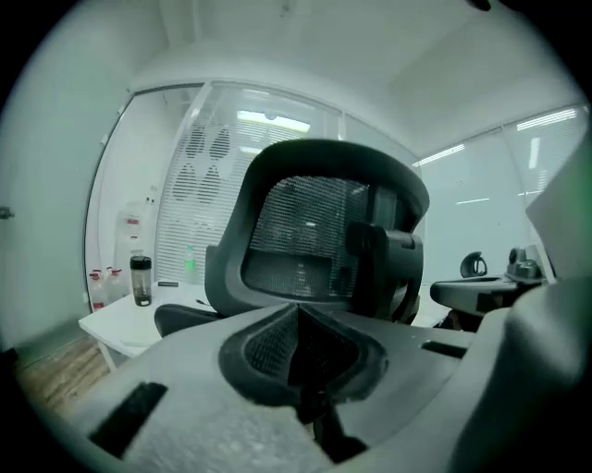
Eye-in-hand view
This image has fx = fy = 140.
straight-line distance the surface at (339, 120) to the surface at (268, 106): 661 millimetres
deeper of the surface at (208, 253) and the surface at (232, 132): the surface at (232, 132)
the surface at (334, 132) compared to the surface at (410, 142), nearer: the surface at (334, 132)
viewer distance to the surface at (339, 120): 1081 millimetres
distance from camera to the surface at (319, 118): 1031 millimetres
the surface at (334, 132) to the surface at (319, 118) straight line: 186 millimetres
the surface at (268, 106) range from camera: 916 millimetres
